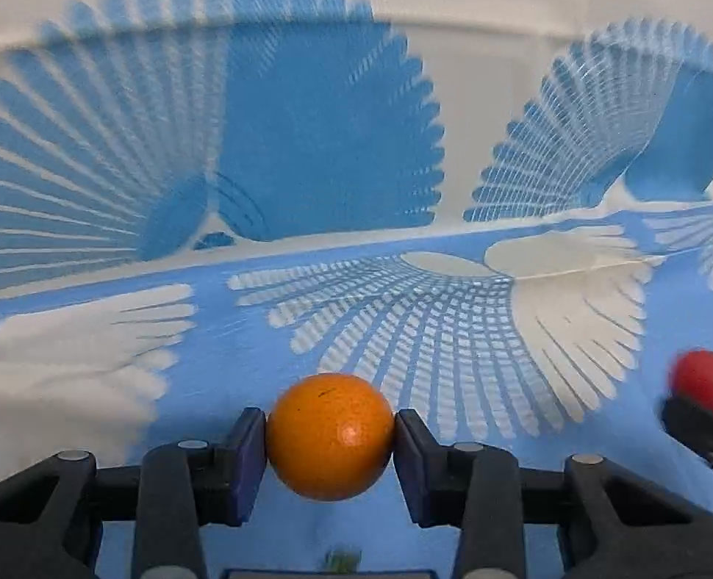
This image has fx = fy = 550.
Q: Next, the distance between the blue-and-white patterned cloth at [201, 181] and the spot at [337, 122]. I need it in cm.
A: 7.4 centimetres
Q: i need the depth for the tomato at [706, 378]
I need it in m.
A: 0.193 metres
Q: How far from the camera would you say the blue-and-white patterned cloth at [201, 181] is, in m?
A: 0.259 metres
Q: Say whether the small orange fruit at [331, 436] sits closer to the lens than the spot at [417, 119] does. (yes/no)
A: Yes
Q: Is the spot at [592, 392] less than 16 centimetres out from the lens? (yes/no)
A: No
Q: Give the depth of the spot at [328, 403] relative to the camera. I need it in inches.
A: 5.5 inches
